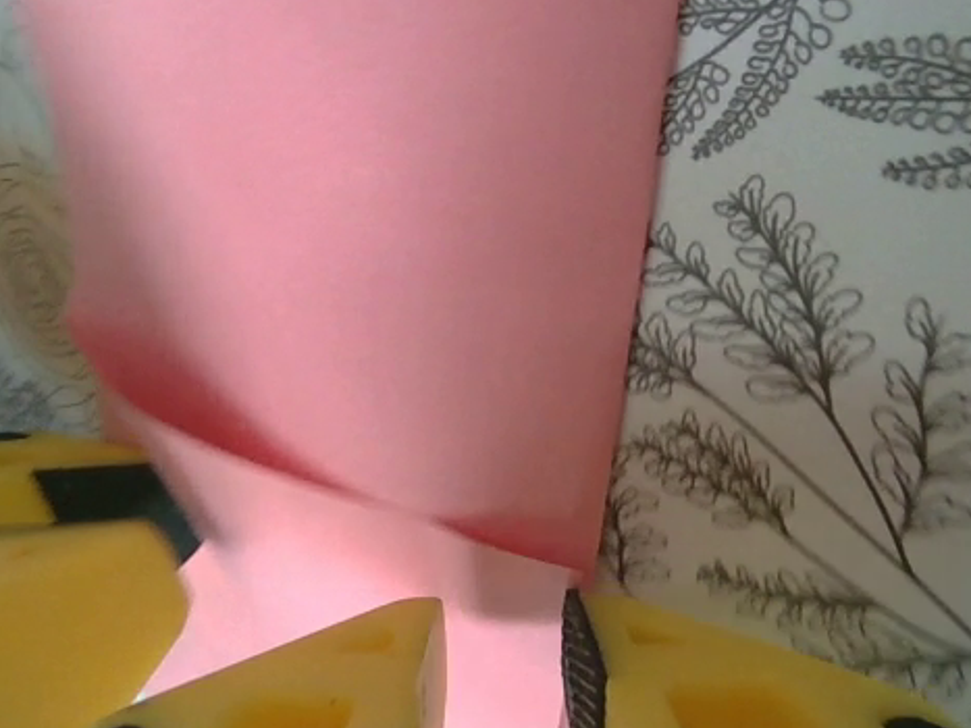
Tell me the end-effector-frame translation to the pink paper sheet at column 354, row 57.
left 1.7 cm; up 6.0 cm; forward 2.6 cm
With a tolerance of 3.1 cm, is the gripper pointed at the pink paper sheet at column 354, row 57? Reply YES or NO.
NO
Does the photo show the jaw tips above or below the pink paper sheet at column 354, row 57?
below
